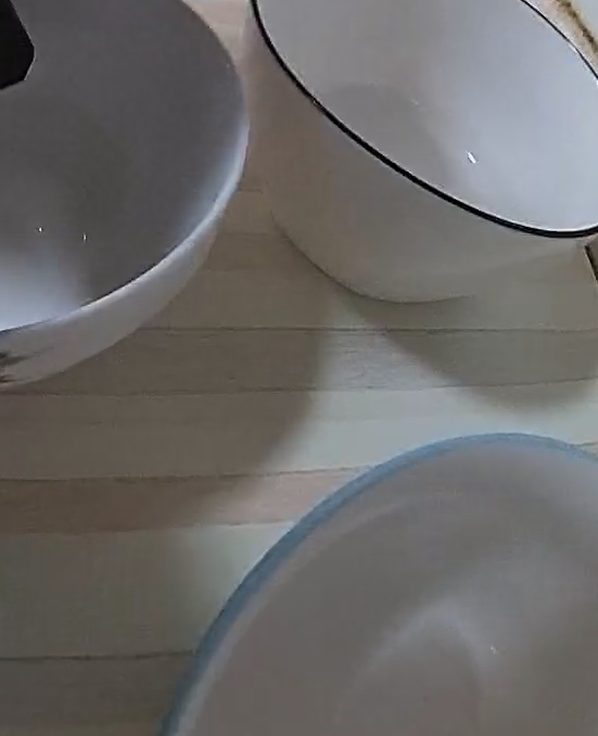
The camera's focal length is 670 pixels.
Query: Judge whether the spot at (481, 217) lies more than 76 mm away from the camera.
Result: yes
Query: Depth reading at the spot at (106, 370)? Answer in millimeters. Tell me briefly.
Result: It's roughly 148 mm from the lens.
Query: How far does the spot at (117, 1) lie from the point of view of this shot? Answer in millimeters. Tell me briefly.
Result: Roughly 131 mm from the viewpoint.
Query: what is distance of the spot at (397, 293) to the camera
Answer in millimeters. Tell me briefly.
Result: I'd estimate 177 mm.
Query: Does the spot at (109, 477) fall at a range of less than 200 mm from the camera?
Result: yes
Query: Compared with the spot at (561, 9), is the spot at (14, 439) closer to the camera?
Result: yes
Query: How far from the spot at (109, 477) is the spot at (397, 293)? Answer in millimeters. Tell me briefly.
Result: About 89 mm, straight-line.
